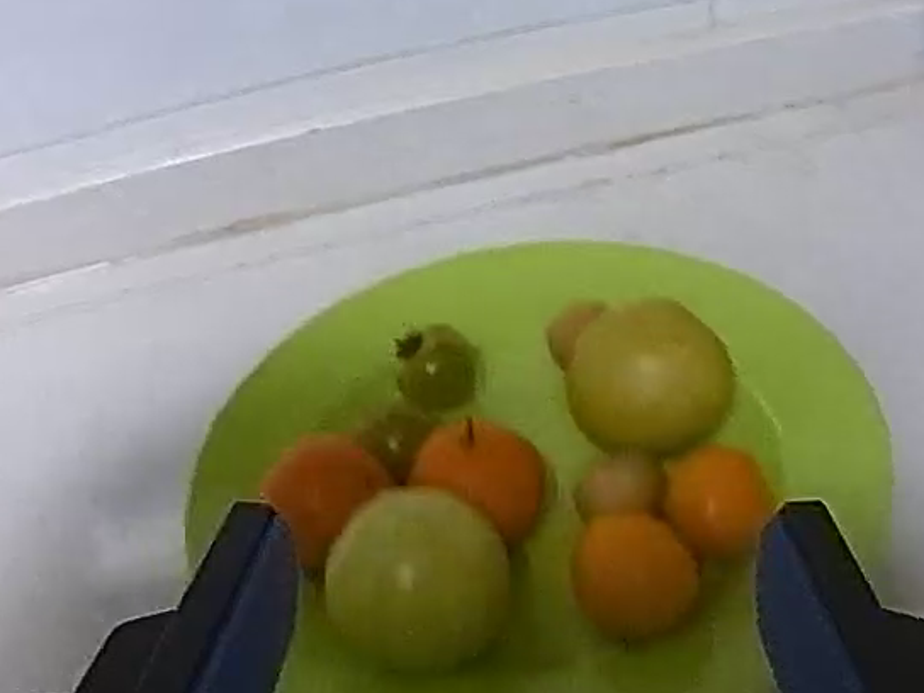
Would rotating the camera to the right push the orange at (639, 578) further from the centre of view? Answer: No
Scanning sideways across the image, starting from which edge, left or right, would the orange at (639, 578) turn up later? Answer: Left
